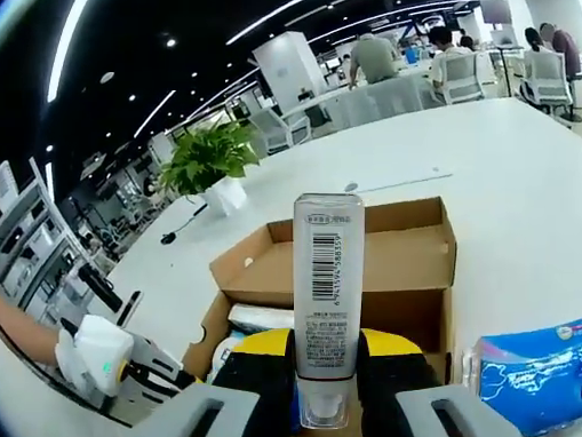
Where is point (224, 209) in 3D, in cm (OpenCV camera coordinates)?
(-24.0, -3.1, 85.4)

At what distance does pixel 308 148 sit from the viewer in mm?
1006

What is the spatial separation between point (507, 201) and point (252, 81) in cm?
582.1

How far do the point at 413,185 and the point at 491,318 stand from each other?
311 mm

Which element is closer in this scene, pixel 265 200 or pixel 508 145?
pixel 508 145

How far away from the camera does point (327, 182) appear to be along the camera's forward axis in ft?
2.08

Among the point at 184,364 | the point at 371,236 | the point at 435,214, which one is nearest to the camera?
the point at 184,364

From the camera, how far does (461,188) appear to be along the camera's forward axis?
351 millimetres

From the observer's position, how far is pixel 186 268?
26.68 inches

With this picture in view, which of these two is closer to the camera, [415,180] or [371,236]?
[371,236]

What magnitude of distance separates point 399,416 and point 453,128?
27.89 inches

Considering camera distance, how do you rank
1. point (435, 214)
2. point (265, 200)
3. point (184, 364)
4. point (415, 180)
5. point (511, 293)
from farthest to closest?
1. point (265, 200)
2. point (415, 180)
3. point (435, 214)
4. point (184, 364)
5. point (511, 293)

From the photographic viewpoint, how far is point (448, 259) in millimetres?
204

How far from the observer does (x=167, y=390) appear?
7.50 inches

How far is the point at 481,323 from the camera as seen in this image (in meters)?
0.18

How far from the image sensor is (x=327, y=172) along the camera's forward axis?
693mm

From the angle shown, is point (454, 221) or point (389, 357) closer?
point (389, 357)

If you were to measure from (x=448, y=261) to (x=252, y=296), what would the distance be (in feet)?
0.75

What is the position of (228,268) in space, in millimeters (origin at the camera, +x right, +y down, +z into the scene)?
(-90, 69, 330)

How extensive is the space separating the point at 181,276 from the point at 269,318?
1.623 feet

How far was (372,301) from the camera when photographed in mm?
206

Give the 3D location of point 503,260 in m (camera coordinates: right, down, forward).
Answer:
(0.262, 0.051, 0.211)

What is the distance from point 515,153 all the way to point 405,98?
2.940 feet
